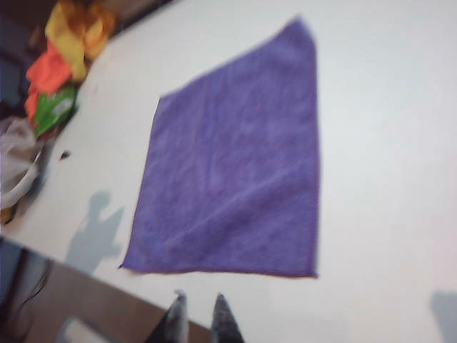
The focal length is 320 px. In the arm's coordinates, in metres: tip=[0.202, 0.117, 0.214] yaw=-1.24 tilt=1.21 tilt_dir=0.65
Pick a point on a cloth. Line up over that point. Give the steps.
Cloth: at (243, 185)
Where the gripper would land: (400, 340)
Error right in the image ≈ -0.125 m
Error up in the image ≈ 0.154 m
Image right, in the arm's axes = (cos(yaw), sin(yaw)) = (cos(-1.24), sin(-1.24)) = (0.325, -0.946)
Image up, in the arm's axes = (-sin(yaw), cos(yaw)) = (0.946, 0.325)
Move = error right × image right + error up × image up = -0.125 × (0.325, -0.946) + 0.154 × (0.946, 0.325) = (0.105, 0.168) m
New position = tip + move = (0.202, 0.117) + (0.105, 0.168) = (0.307, 0.285) m
Distance to move = √(0.105² + 0.168²) = 0.198 m
Already lined up (within 0.02 m)? 0.198 ≥ 0.02, so no
